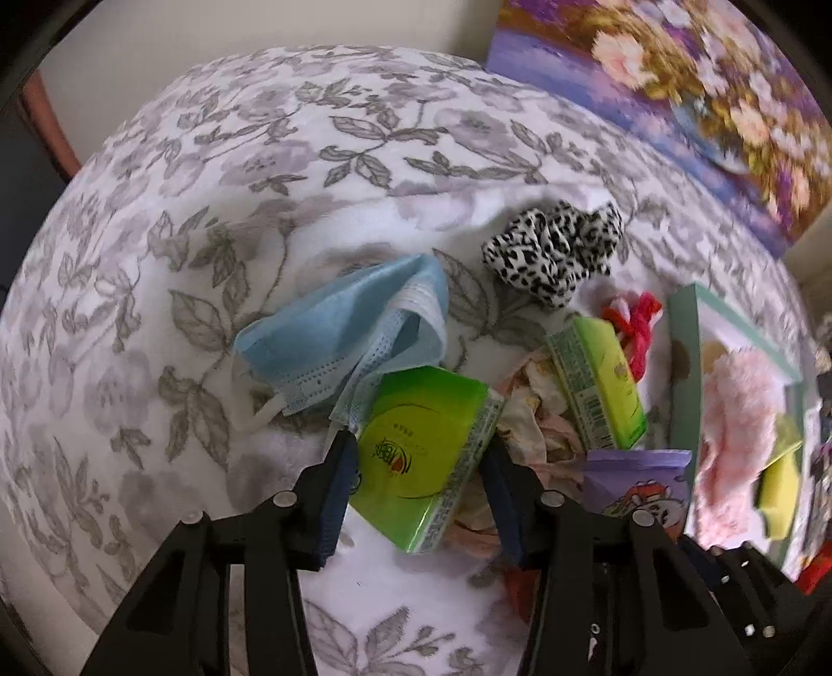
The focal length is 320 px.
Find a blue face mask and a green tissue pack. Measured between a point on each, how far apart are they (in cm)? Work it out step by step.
Blue face mask: at (307, 358), depth ≈ 12.6 cm
Green tissue pack: at (429, 430), depth ≈ 10.8 cm
Offset in the image plane ≈ 5.5 cm
Depth offset = 12.6 − 10.8 = 1.8 cm
Straight-line distance = √(offset in the image plane² + depth offset²) = √(5.5² + 1.8²) = 5.8 cm
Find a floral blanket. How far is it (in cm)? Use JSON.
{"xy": [275, 172], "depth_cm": 18.3}
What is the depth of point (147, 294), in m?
0.148
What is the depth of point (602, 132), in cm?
24.6
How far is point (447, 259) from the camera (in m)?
0.170
